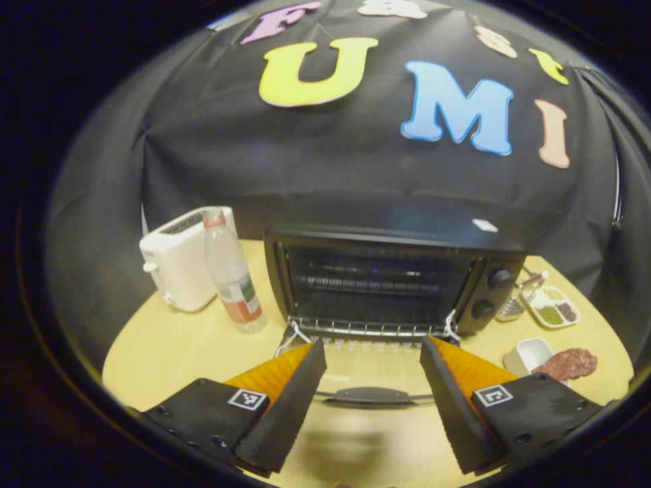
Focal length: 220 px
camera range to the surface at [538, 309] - 11 inches
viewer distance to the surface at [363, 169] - 21 inches
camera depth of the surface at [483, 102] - 14 inches
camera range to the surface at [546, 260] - 21 inches
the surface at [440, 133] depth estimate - 18 inches
